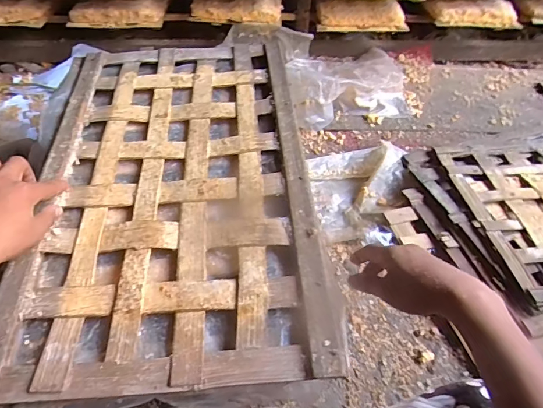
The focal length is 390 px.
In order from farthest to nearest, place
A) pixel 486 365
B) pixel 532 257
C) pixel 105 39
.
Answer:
pixel 105 39
pixel 532 257
pixel 486 365

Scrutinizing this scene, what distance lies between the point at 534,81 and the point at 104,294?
126.7 cm

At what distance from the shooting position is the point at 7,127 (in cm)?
85.6

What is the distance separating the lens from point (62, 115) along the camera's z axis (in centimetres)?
53.6

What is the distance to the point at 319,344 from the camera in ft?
1.144

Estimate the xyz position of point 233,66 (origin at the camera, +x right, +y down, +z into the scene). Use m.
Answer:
(-0.063, -0.221, 0.623)

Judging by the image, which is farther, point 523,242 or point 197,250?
point 523,242

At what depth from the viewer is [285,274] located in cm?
41.1

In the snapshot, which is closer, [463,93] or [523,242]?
[523,242]

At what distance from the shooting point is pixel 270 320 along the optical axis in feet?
1.227

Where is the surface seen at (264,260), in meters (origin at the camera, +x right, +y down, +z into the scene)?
(-0.008, 0.058, 0.402)

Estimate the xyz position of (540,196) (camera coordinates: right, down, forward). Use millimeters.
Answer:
(500, -14, 758)

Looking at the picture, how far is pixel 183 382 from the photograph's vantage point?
33.3 cm

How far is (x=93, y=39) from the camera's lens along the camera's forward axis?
3.272 ft

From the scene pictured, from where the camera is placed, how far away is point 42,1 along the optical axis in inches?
34.85

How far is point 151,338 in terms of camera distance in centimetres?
37.0

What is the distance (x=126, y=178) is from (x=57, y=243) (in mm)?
119

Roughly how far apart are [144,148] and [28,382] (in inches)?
11.58

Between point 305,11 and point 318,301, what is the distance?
88.0 centimetres

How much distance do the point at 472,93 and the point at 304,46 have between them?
470 mm

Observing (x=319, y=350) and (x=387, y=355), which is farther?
(x=387, y=355)

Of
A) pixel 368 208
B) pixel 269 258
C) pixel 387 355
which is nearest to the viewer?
pixel 269 258

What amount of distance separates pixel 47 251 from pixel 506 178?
802mm
